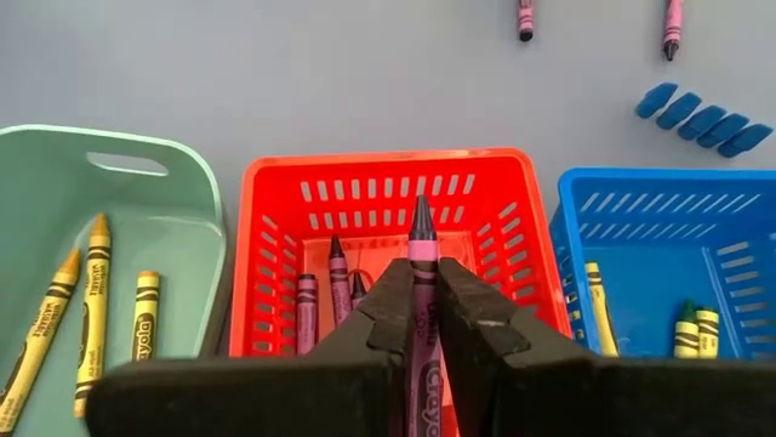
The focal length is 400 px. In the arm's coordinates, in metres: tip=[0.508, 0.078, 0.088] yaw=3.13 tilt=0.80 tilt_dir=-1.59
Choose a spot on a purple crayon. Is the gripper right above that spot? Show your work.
Purple crayon: pixel (421, 260)
Spot straight below the gripper: (409, 334)
Gap right in the image ≈ -0.002 m
Gap up in the image ≈ 0.002 m
Image right, in the arm's axes = (cos(yaw), sin(yaw)) = (cos(3.13), sin(3.13)) = (-1.000, 0.012)
Image up, in the arm's axes = (-sin(yaw), cos(yaw)) = (-0.012, -1.000)
Move = gap right × image right + gap up × image up = -0.002 × (-1.000, 0.012) + 0.002 × (-0.012, -1.000) = (0.002, -0.002) m
Goal = tip + move = (0.508, 0.078) + (0.002, -0.002) = (0.510, 0.076) m
Length of the move = √(0.002² + (-0.002)²) = 0.003 m
Lined up (within 0.02 m)? 0.003 < 0.02, so yes
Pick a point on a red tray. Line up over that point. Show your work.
Red tray: pixel (273, 182)
Spot straight below the gripper: (409, 334)
Gap right in the image ≈ -0.056 m
Gap up in the image ≈ 0.048 m
Image right, in the arm's axes = (cos(yaw), sin(yaw)) = (cos(3.13), sin(3.13)) = (-1.000, 0.012)
Image up, in the arm's axes = (-sin(yaw), cos(yaw)) = (-0.012, -1.000)
Move = gap right × image right + gap up × image up = -0.056 × (-1.000, 0.012) + 0.048 × (-0.012, -1.000) = (0.055, -0.049) m
Goal = tip + move = (0.508, 0.078) + (0.055, -0.049) = (0.563, 0.029) m
Length of the move = √(0.055² + (-0.049)²) = 0.074 m
Lined up already (within 0.02 m)? 0.074 ≥ 0.02, so no
